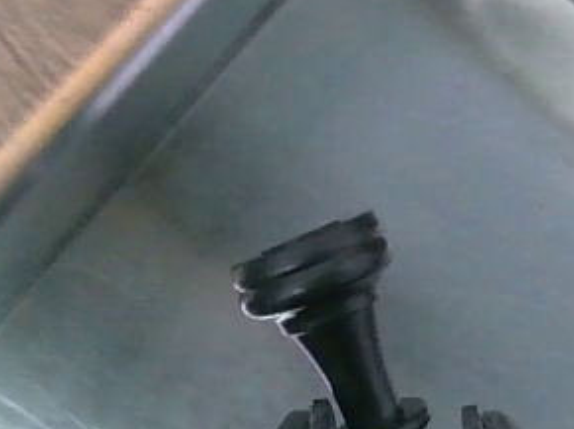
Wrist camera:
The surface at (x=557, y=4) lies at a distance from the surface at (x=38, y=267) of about 10 centimetres.
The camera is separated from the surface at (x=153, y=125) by 13 centimetres.
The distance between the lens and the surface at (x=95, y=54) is 13 centimetres.
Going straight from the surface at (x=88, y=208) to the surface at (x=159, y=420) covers 4 centimetres.
